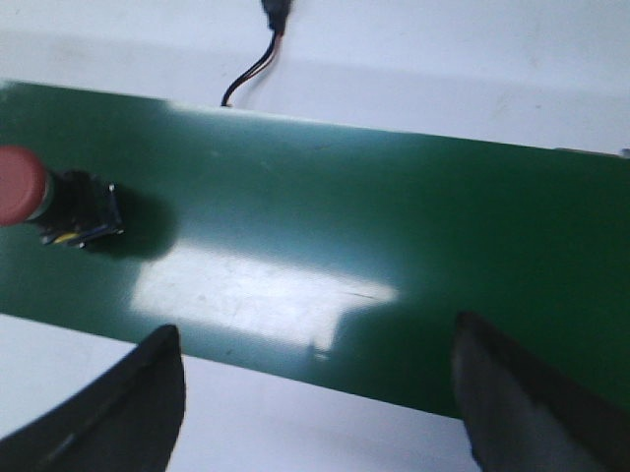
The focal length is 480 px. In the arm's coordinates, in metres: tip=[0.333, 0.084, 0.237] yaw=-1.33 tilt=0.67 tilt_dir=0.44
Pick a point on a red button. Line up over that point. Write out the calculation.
Red button: pixel (23, 172)
Where the gripper would land: (362, 362)
Offset right in the image ≈ -0.125 m
Offset up in the image ≈ 0.078 m
Image right, in the arm's axes = (cos(yaw), sin(yaw)) = (cos(-1.33), sin(-1.33)) = (0.238, -0.971)
Image up, in the arm's axes = (-sin(yaw), cos(yaw)) = (0.971, 0.238)
Move = offset right × image right + offset up × image up = -0.125 × (0.238, -0.971) + 0.078 × (0.971, 0.238) = (0.046, 0.140) m
Goal = tip + move = (0.333, 0.084) + (0.046, 0.140) = (0.379, 0.224) m
Distance to move = √(0.046² + 0.140²) = 0.147 m
Lined up before moving (within 0.02 m)? 0.147 ≥ 0.02, so no
